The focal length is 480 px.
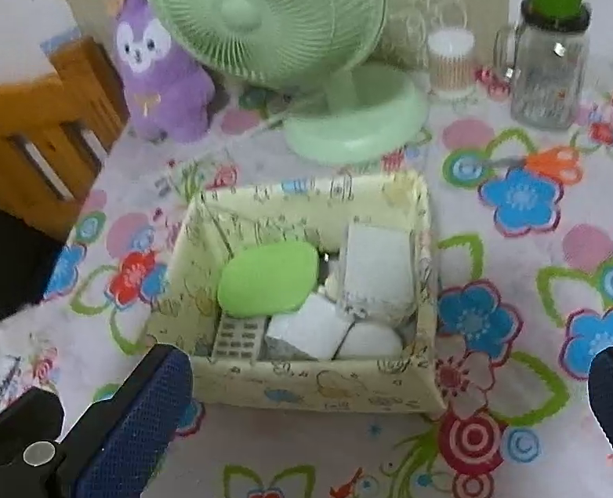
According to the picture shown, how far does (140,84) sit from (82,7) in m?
0.183

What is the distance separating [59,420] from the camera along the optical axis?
0.458 feet

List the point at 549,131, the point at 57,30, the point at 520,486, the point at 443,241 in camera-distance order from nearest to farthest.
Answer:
the point at 520,486, the point at 443,241, the point at 549,131, the point at 57,30

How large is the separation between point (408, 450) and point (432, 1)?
0.500 metres

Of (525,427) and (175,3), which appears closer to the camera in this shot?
(525,427)

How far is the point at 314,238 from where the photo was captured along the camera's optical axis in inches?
16.60

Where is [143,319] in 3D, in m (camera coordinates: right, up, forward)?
(-0.169, -0.073, 0.473)

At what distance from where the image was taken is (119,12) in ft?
1.763

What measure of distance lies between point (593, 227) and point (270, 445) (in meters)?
0.349

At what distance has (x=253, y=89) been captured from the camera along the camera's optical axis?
661 mm

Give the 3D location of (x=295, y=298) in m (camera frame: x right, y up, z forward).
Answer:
(-0.009, -0.039, 0.384)

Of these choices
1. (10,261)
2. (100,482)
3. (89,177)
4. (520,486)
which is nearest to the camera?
(100,482)

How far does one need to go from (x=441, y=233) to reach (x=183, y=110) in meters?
0.361

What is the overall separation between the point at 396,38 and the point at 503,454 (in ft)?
1.650

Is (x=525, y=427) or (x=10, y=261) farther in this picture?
(x=10, y=261)

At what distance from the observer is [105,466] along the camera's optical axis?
0.079 meters

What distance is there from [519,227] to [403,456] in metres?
0.235

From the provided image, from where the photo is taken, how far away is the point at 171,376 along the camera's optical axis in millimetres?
110

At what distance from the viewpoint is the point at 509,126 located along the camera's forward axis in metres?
0.498

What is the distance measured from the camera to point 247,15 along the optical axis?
0.345 metres

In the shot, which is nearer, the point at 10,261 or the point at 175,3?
the point at 175,3

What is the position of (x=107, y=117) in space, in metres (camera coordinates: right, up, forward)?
(-0.319, 0.197, 0.693)

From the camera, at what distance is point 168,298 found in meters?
0.356
